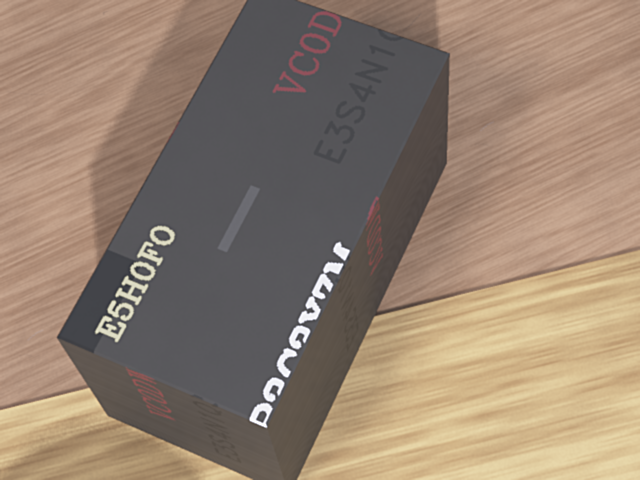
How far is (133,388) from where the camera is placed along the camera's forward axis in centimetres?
43.0

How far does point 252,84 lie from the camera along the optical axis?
1.470ft

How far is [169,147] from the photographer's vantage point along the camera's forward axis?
0.440m

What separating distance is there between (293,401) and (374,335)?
0.076 metres

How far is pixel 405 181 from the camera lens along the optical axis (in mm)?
457

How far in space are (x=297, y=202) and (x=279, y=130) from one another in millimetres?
26

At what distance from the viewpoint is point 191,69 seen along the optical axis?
54.3 centimetres

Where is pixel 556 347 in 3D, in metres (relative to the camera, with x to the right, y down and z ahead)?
(0.081, 0.037, 0.483)

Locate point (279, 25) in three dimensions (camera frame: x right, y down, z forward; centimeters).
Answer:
(-1.3, -6.9, 45.7)

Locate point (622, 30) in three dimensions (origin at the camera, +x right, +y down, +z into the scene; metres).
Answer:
(0.115, -0.079, 0.538)

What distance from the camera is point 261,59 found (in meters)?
0.452

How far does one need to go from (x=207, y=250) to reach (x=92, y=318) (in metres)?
0.039

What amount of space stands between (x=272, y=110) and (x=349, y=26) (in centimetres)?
3.9

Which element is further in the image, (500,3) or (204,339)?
(500,3)

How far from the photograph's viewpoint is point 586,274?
0.494m

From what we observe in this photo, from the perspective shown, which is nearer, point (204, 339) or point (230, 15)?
point (204, 339)

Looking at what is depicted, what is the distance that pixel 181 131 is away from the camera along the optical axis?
0.442m

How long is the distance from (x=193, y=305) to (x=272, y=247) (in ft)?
0.096

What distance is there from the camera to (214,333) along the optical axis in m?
0.413

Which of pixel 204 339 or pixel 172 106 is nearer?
pixel 204 339

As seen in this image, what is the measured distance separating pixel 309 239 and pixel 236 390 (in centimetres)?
5.1
